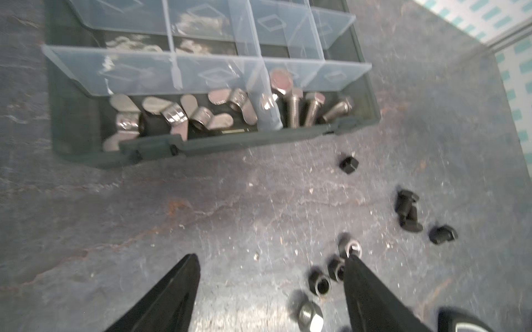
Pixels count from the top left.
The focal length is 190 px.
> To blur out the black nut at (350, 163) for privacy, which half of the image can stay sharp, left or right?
left
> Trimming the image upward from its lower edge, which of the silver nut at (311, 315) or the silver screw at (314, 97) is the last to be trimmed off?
the silver screw
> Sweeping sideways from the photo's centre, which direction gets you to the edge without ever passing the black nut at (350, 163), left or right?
left
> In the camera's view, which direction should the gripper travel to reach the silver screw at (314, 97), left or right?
right
